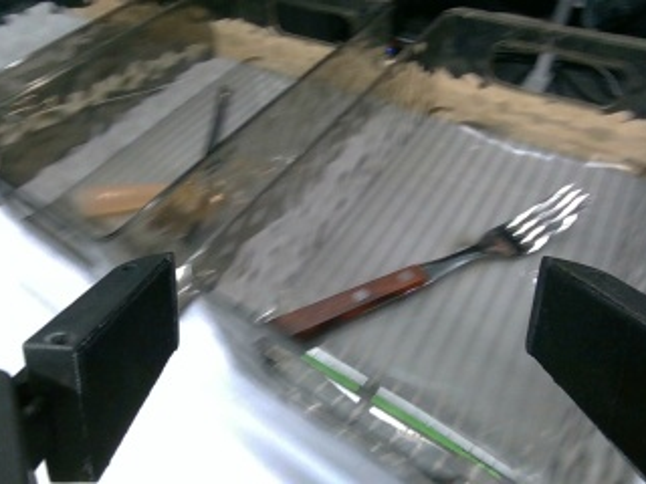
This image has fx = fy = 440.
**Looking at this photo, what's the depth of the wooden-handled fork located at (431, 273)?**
The camera is 249 mm from the wooden-handled fork located at (431, 273).

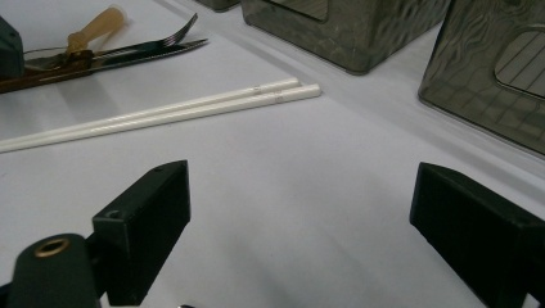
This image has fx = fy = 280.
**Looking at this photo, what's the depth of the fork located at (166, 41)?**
The camera is 266 mm from the fork located at (166, 41).

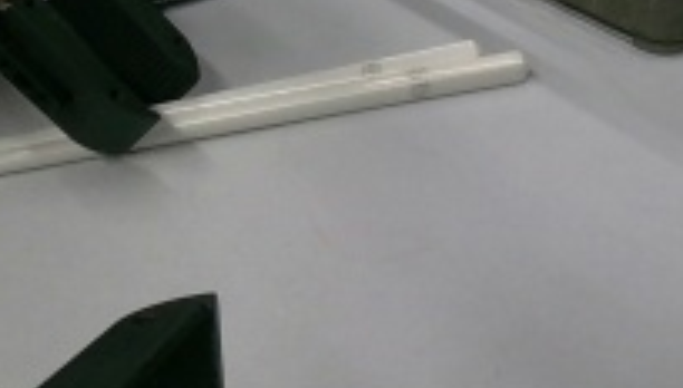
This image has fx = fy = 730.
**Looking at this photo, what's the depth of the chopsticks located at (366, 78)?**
The camera is 216 mm from the chopsticks located at (366, 78).

